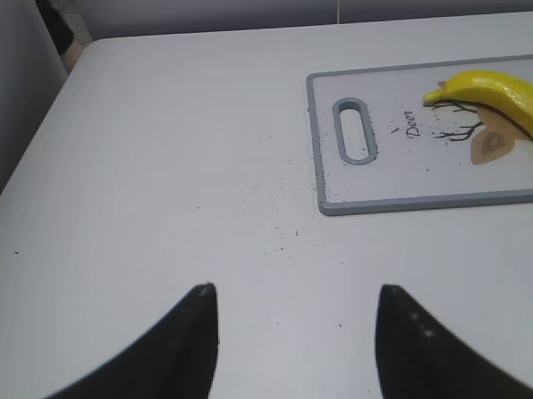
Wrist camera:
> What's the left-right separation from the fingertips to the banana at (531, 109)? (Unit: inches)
Around 9.5 inches to the right.
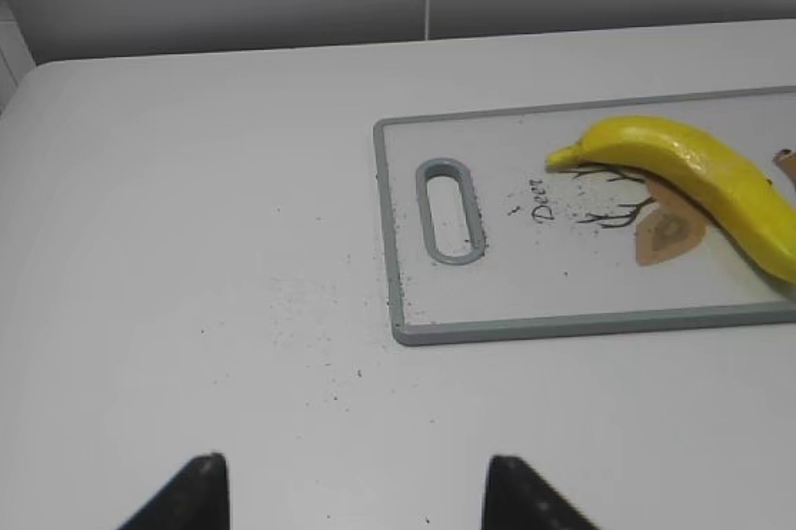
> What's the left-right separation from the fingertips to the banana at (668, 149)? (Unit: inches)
Around 8.4 inches to the right.
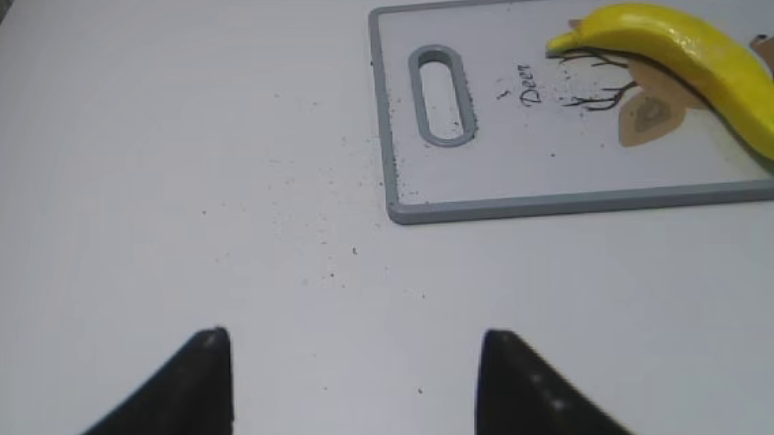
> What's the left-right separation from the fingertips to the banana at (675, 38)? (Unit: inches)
Around 8.9 inches to the right.
